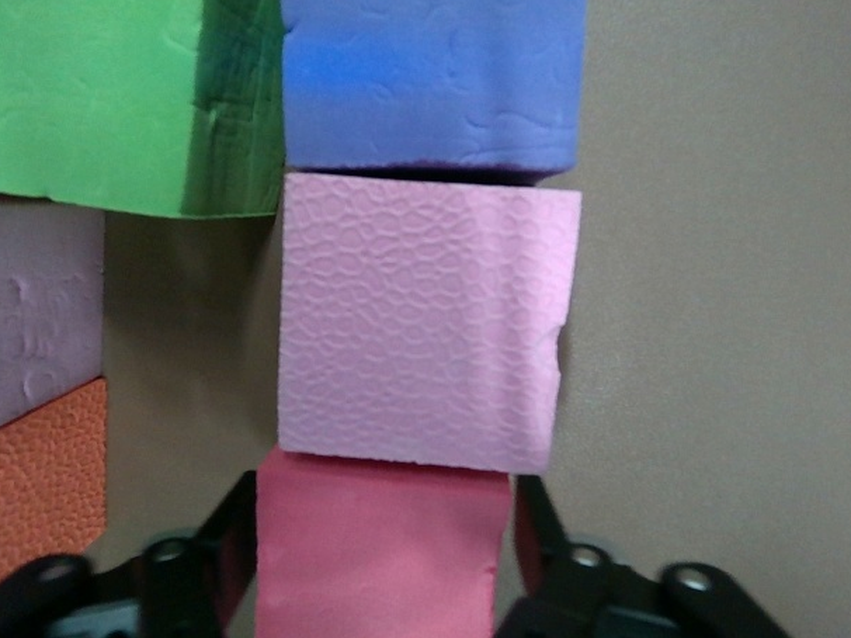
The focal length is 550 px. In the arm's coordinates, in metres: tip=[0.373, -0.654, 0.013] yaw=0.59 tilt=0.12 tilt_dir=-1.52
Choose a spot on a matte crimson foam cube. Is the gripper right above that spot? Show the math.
Matte crimson foam cube: at (381, 562)
Going straight down, the gripper lands at: (392, 514)
Gap right in the image ≈ 0.002 m
Gap up in the image ≈ 0.012 m, after correcting for the viewing angle (in raw pixels, the point is below the landing spot)
Image right, in the arm's axes = (cos(yaw), sin(yaw)) = (cos(0.59), sin(0.59)) = (0.831, 0.556)
Image up, in the arm's axes = (-sin(yaw), cos(yaw)) = (-0.556, 0.831)
Move = gap right * image right + gap up * image up = 0.002 * (0.831, 0.556) + 0.012 * (-0.556, 0.831) = (-0.005, 0.011) m
New position = tip + move = (0.373, -0.654) + (-0.005, 0.011) = (0.368, -0.643) m
Length of the move = sqrt((-0.005)^2 + 0.011^2) = 0.012 m
Lined up (within 0.02 m)? 0.012 < 0.02, so yes
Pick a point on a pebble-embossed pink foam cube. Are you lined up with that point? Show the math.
Pebble-embossed pink foam cube: at (420, 318)
Going straight down, the gripper lands at: (392, 514)
Gap right in the image ≈ 0.013 m
Gap up in the image ≈ 0.070 m
Image right, in the arm's axes = (cos(yaw), sin(yaw)) = (cos(0.59), sin(0.59)) = (0.831, 0.556)
Image up, in the arm's axes = (-sin(yaw), cos(yaw)) = (-0.556, 0.831)
Move = gap right * image right + gap up * image up = 0.013 * (0.831, 0.556) + 0.070 * (-0.556, 0.831) = (-0.028, 0.065) m
New position = tip + move = (0.373, -0.654) + (-0.028, 0.065) = (0.345, -0.589) m
Length of the move = sqrt((-0.028)^2 + 0.065^2) = 0.071 m
Lined up (within 0.02 m)? 0.071 >= 0.02, so no
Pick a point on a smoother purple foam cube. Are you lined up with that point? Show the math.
Smoother purple foam cube: at (430, 65)
Going straight down, the gripper lands at: (392, 514)
Gap right in the image ≈ 0.016 m
Gap up in the image ≈ 0.118 m
Image right, in the arm's axes = (cos(yaw), sin(yaw)) = (cos(0.59), sin(0.59)) = (0.831, 0.556)
Image up, in the arm's axes = (-sin(yaw), cos(yaw)) = (-0.556, 0.831)
Move = gap right * image right + gap up * image up = 0.016 * (0.831, 0.556) + 0.118 * (-0.556, 0.831) = (-0.052, 0.107) m
New position = tip + move = (0.373, -0.654) + (-0.052, 0.107) = (0.321, -0.547) m
Length of the move = sqrt((-0.052)^2 + 0.107^2) = 0.119 m
Lined up (within 0.02 m)? 0.119 >= 0.02, so no
